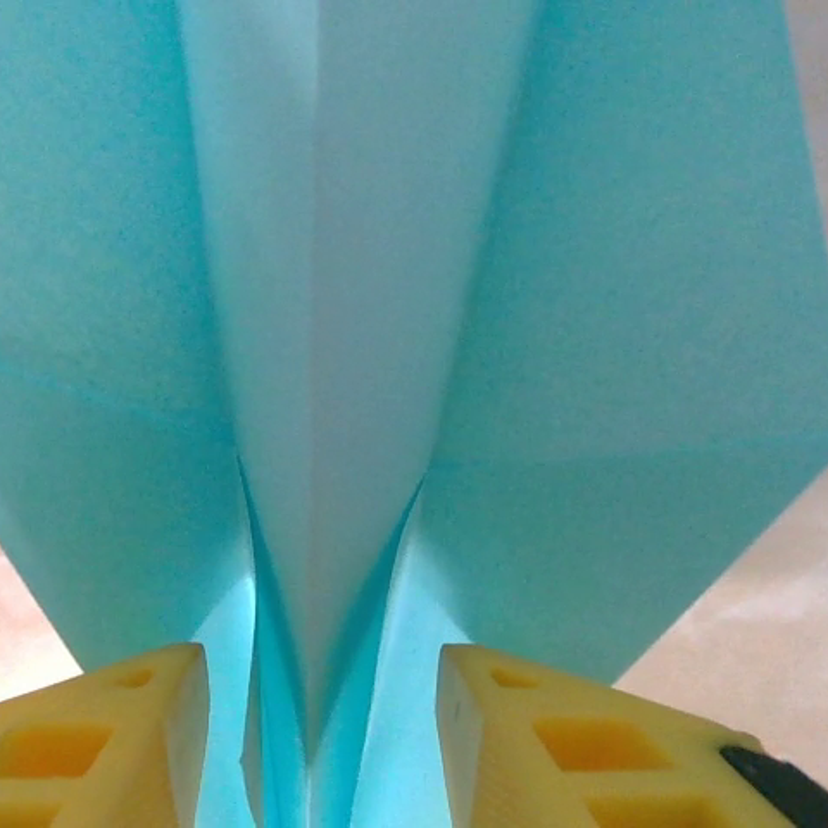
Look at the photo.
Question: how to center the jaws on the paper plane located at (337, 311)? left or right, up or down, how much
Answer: 0 cm to the right and 5 cm up, roughly.

